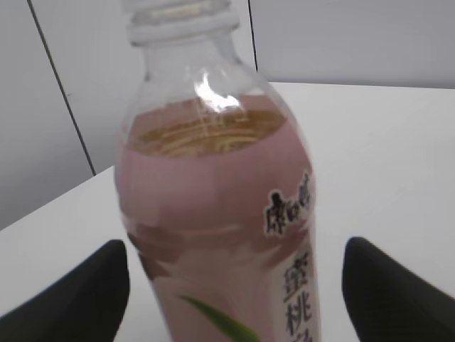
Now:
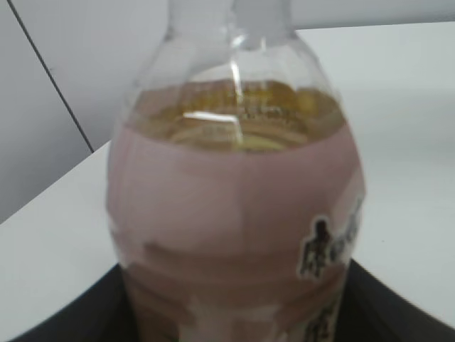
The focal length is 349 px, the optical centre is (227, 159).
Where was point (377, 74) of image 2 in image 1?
[374, 121]
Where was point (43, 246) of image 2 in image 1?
[36, 248]
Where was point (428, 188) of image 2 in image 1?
[412, 226]
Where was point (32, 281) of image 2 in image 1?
[20, 280]
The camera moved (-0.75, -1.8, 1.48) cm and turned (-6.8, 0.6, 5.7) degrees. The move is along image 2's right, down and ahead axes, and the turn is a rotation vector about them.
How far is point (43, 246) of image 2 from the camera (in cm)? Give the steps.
Same point in image 1: (36, 248)
Lens distortion: small
Corrected for the turn = (36, 248) rotated by (6.8, -0.6, -5.7) degrees = (44, 224)
Parallax in y = 224 - 246 = -22 px
Pixels from centre = 224 - 159 = 65 px
Depth = (focal length * move down - pixels from centre * move ahead) / parallax = (349 * (-1.8) - 65 * 1.48) / (-22) = (-628.2 - 96.2) / (-22) = -724.4 / (-22) = 32.9 cm
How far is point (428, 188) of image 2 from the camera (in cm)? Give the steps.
Same point in image 1: (412, 226)
Lens distortion: small
Corrected for the turn = (412, 226) rotated by (6.8, -0.6, -5.7) degrees = (409, 166)
Parallax in y = 166 - 188 = -22 px
Pixels from centre = 166 - 159 = 7 px
Depth = (focal length * move down - pixels from centre * move ahead) / parallax = (349 * (-1.8) - 7 * 1.48) / (-22) = (-628.2 - 10.36) / (-22) = -638.56 / (-22) = 29.0 cm
